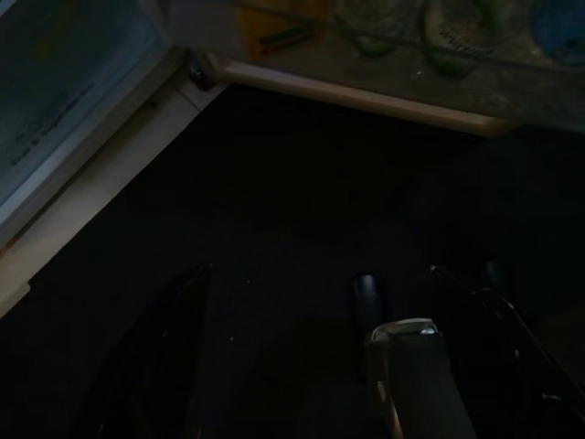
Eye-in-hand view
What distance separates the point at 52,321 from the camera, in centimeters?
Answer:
58.8 cm
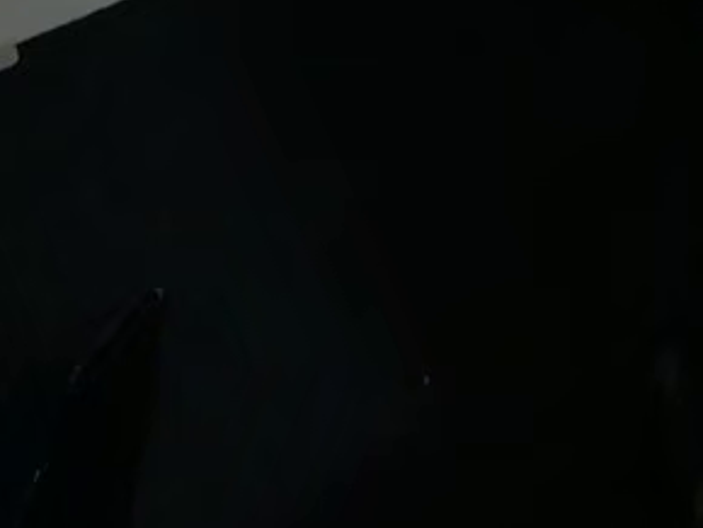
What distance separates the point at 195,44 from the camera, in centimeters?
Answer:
62.7 cm
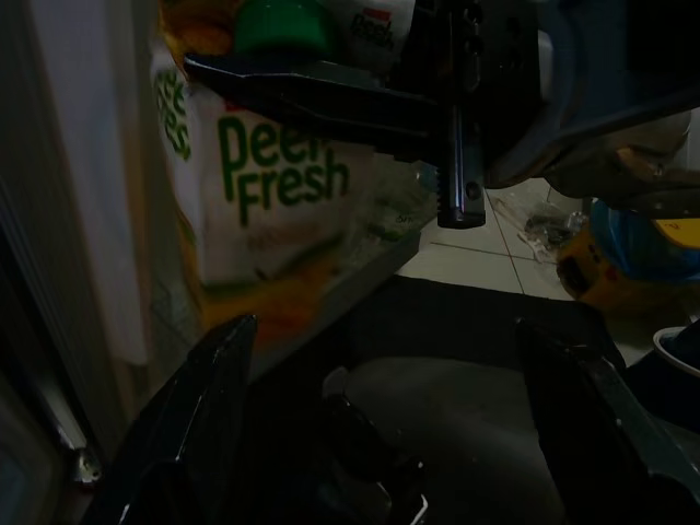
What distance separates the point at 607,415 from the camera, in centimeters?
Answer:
7.4 cm
